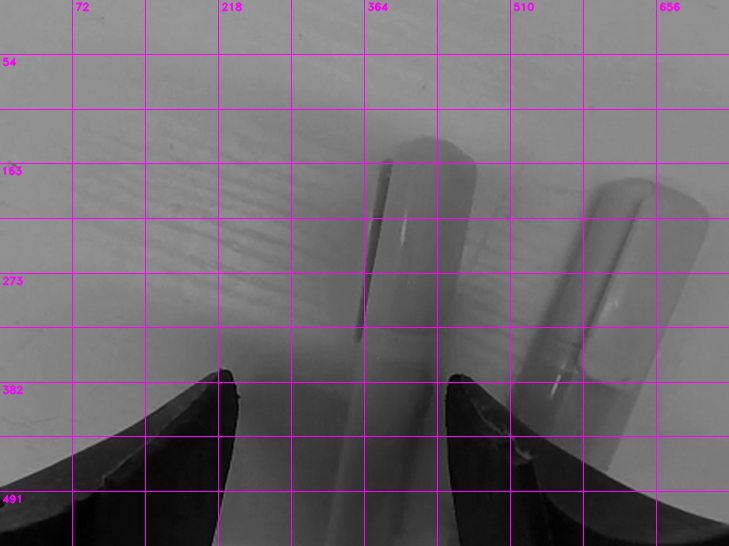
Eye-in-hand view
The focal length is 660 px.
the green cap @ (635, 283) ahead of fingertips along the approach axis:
1.5 cm
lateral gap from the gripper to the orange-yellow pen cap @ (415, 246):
1.6 cm right
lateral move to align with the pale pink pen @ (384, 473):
1.0 cm right
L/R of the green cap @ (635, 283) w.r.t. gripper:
Right
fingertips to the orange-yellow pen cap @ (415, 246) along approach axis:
1.7 cm
